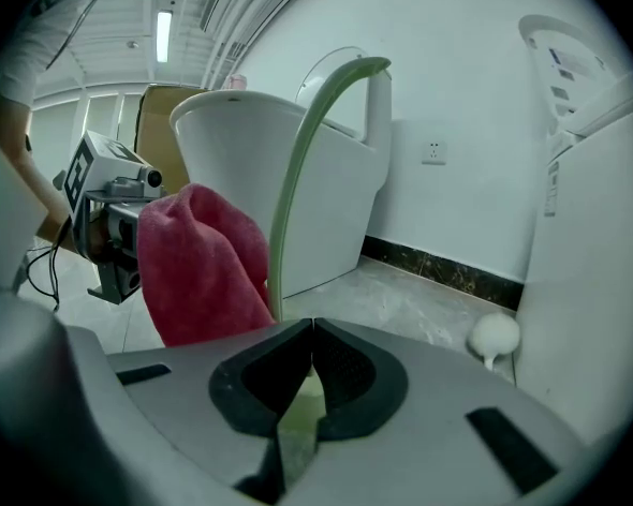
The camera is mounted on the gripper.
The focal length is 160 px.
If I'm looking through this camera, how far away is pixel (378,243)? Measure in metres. ~0.668 m.
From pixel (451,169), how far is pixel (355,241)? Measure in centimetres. ~40.5 cm.
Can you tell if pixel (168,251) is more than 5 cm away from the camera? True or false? True.
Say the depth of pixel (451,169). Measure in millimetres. ~398 mm.
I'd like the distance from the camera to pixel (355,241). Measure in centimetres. ~51.0 cm.
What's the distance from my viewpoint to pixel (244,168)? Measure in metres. ~0.222 m.
